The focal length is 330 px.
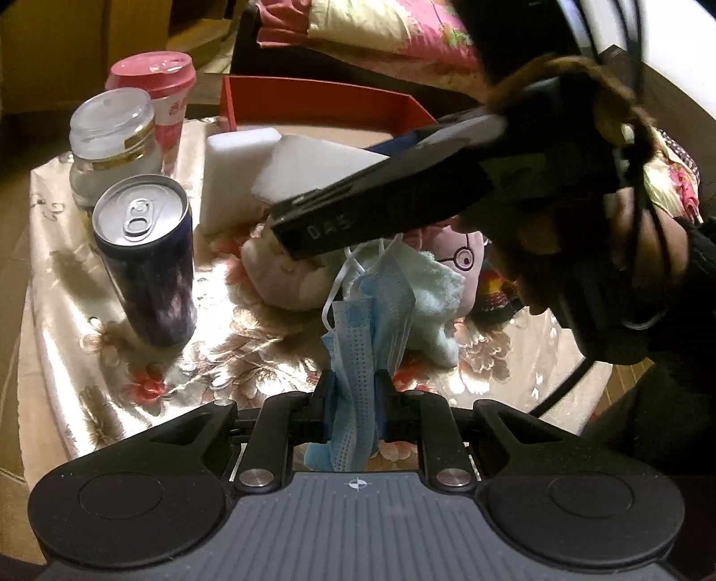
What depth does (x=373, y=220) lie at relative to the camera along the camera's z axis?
0.394ft

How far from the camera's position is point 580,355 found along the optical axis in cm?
37.4

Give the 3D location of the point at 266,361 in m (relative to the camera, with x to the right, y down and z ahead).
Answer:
(-0.068, 0.045, 0.241)

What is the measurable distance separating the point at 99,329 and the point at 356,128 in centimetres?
43.7

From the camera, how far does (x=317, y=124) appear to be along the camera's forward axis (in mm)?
435

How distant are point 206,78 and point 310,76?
20.2 cm

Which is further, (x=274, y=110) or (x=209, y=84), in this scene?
(x=209, y=84)

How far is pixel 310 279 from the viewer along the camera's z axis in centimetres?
25.0

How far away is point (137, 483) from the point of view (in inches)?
1.94

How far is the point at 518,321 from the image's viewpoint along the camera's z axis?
360mm

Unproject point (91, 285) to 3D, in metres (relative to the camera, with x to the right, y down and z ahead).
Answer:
(-0.210, -0.013, 0.203)

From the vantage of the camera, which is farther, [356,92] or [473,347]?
[356,92]

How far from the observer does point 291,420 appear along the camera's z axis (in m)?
0.090

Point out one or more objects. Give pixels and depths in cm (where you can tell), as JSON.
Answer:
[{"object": "floral-covered table", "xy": [89, 357], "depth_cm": 17.9}, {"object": "cream plush", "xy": [276, 277], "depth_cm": 24.9}, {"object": "pale green towel", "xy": [431, 290], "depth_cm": 24.2}, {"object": "blue drink can", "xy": [145, 259], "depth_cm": 13.6}, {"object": "pink cup", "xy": [156, 94], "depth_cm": 18.2}, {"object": "glass jar", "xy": [114, 143]}]

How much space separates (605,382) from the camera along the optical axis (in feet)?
1.217

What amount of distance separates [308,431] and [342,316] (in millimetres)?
48

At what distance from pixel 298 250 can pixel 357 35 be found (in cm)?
56.0

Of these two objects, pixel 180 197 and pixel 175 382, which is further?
pixel 175 382
